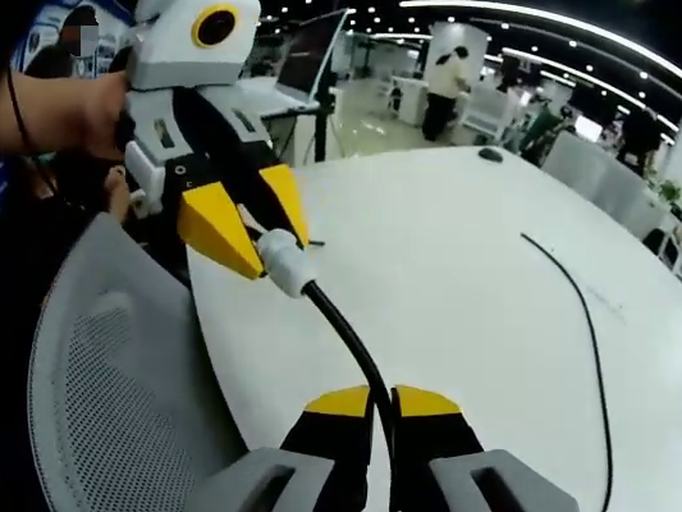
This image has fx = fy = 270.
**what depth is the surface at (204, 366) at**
Approx. 0.258 m.

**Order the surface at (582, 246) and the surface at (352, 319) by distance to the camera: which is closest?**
The surface at (352, 319).

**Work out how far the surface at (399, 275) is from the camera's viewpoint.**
Approx. 0.364 m.

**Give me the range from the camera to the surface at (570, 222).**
Approx. 0.540 m.

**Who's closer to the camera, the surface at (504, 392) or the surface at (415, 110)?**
The surface at (504, 392).

